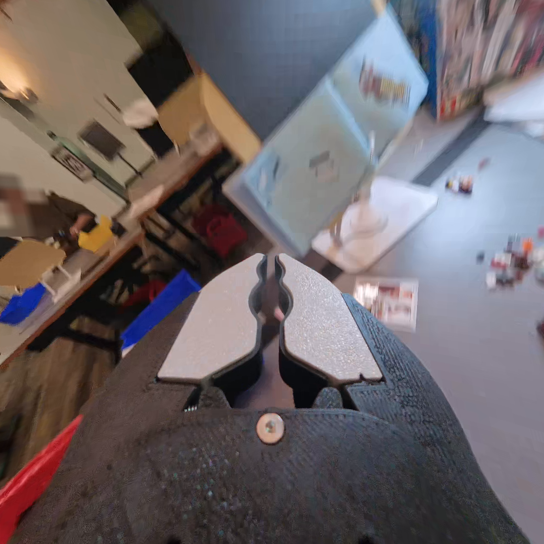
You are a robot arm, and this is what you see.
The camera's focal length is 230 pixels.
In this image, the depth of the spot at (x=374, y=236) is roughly 0.452 m.
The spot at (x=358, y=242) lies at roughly 0.463 m from the camera.
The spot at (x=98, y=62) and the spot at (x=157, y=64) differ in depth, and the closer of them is the spot at (x=157, y=64).
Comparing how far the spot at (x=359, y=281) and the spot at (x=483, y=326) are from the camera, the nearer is the spot at (x=483, y=326).
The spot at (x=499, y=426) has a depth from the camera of 0.246 m.
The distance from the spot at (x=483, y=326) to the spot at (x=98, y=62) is 6.928 m.
